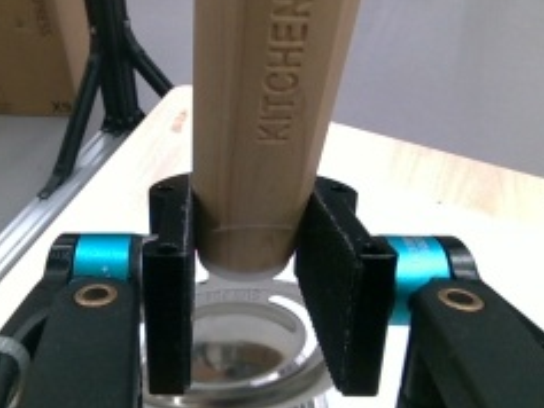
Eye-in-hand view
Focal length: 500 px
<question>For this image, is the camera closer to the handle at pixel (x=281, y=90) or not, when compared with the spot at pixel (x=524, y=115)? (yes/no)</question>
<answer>Yes</answer>
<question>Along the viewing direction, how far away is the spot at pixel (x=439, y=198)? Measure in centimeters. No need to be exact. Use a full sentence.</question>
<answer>From where the picture was taken, the spot at pixel (x=439, y=198) is about 51 centimeters away.</answer>
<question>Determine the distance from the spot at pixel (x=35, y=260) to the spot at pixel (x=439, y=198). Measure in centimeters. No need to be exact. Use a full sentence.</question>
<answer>Measured point to point, the spot at pixel (x=35, y=260) and the spot at pixel (x=439, y=198) are 39 centimeters apart.</answer>
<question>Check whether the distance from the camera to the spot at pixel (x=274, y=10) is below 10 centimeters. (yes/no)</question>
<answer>Yes</answer>
